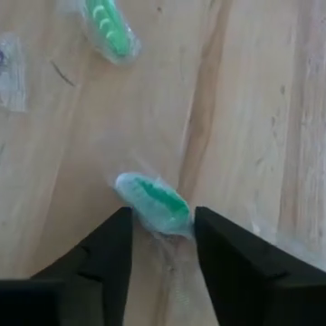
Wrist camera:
point (x=36, y=151) distance from lens - 96 mm.
the wrapped green-and-white toothbrush located at (x=154, y=201) z-depth - 104 mm.
nearer of point (x=137, y=221) and point (x=218, y=275) - Point (x=218, y=275).
point (x=294, y=92) depth - 134 mm.
